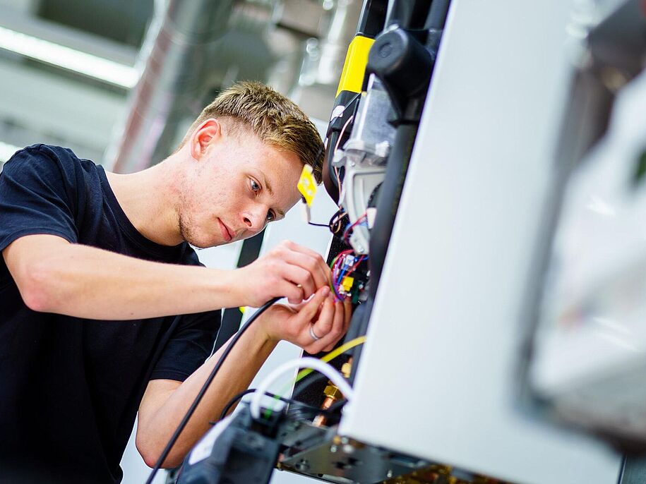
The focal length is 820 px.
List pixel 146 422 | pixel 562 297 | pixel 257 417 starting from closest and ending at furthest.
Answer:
pixel 562 297 → pixel 257 417 → pixel 146 422

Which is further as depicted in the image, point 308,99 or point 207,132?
point 308,99

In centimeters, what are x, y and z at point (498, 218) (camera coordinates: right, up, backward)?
(15, 2, -68)

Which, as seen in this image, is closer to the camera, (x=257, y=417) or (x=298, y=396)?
(x=257, y=417)

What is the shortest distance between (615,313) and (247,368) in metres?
0.90

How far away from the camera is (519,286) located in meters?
0.65

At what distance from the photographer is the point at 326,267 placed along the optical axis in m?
1.04

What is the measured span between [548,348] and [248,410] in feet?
1.29

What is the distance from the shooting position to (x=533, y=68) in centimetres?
72

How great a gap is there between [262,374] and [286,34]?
1.91 meters

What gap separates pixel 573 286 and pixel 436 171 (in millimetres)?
236

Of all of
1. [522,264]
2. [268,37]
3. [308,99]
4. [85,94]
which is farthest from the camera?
[85,94]

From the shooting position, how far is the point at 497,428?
656 millimetres

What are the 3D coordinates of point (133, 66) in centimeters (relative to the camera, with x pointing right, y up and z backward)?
(-100, 94, -451)

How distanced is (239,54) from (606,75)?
4.20 m

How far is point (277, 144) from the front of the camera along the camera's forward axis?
1.52 m

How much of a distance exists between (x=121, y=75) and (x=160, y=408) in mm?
3361

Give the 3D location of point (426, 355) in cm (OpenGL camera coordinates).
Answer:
(8, -9, -66)

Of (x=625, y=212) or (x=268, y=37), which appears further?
(x=268, y=37)

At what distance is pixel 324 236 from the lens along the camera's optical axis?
1777mm

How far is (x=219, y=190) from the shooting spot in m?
1.54

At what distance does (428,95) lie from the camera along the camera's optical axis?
28.6 inches

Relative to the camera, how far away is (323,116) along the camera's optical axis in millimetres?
2603
